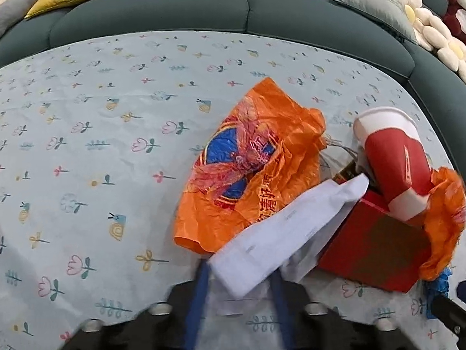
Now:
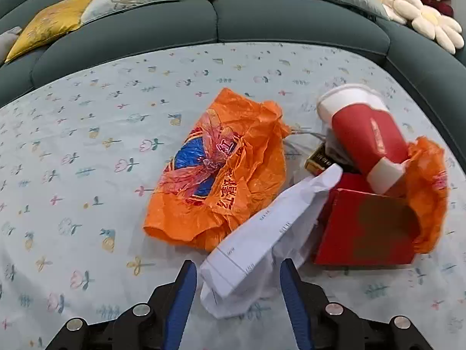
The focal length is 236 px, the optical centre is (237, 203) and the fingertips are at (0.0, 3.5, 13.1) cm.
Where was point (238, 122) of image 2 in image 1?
[275, 120]
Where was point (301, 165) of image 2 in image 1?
[330, 178]
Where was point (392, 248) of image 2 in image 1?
[399, 271]
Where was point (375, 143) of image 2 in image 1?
[405, 170]
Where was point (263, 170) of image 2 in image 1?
[296, 180]
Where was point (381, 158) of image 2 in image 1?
[408, 188]
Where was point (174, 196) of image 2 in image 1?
[203, 195]
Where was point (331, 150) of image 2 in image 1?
[361, 168]
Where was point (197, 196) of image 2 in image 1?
[226, 198]
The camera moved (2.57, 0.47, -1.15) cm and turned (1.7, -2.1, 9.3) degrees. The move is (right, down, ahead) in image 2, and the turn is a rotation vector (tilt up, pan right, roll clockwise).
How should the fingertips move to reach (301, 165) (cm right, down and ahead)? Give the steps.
Same point in image 1: (330, 178)
Lens distortion: too large to triangulate
Depth by eye ≈ 20.1 cm
Right of the camera ≈ 5.6 cm
Down from the camera ≈ -3.3 cm
Offset = (right, down, depth) - fingertips = (5.6, -3.3, 20.1) - (0.0, 3.5, 13.1) = (5.6, -6.8, 7.0) cm
Between the fingers? no
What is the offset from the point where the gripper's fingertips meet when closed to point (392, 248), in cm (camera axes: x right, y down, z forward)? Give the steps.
Same point in image 1: (399, 271)
Lens distortion: too large to triangulate
Depth by eye ≈ 13.9 cm
Right of the camera ≈ 11.0 cm
Down from the camera ≈ 3.2 cm
Offset = (right, down, depth) - fingertips = (11.0, 3.2, 13.9) - (0.0, 3.5, 13.1) = (11.0, -0.3, 0.8) cm
Between the fingers? no
